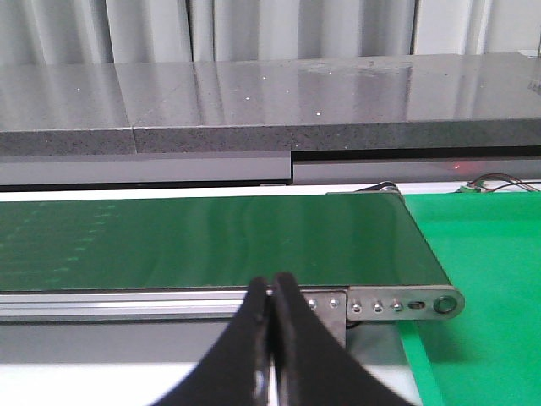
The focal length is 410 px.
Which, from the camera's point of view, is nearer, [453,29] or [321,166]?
[321,166]

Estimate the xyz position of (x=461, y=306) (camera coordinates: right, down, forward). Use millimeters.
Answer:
(131, 78, 291)

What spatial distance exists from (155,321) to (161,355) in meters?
0.03

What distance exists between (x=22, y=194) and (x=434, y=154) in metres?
0.59

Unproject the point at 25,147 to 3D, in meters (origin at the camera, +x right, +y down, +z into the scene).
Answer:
(-0.347, -0.065, 0.585)

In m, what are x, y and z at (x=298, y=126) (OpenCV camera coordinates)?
(0.034, -0.092, 0.559)

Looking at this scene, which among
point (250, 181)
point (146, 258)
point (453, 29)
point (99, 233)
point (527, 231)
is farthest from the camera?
point (453, 29)

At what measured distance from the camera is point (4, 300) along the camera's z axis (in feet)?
1.01

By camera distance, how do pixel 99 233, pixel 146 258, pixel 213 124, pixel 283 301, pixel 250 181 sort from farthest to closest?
pixel 250 181 → pixel 213 124 → pixel 99 233 → pixel 146 258 → pixel 283 301

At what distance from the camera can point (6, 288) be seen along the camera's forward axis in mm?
311

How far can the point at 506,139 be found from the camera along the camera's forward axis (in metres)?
0.55

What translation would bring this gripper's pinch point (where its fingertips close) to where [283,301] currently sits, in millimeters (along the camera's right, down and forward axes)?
(2, -7, -21)

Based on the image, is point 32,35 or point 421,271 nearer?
point 421,271

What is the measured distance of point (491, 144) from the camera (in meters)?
0.56

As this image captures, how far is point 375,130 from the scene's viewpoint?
55.6 cm

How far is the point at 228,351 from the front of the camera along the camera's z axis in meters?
0.08

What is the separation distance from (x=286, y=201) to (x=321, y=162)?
0.20 meters

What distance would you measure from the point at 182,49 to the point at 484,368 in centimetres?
92.1

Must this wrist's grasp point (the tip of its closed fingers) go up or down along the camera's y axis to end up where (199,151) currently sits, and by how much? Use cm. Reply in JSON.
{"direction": "up", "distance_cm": 9.1}

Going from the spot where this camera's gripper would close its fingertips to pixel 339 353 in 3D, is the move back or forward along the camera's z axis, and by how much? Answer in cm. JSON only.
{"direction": "back", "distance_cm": 4.1}

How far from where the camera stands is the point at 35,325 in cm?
36.8

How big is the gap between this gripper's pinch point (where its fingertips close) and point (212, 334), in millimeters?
259

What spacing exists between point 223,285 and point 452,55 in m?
0.92

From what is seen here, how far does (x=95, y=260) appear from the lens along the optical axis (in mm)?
337

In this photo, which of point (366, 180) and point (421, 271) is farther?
point (366, 180)

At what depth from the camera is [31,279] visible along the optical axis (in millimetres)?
319

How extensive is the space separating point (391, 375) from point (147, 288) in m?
0.19
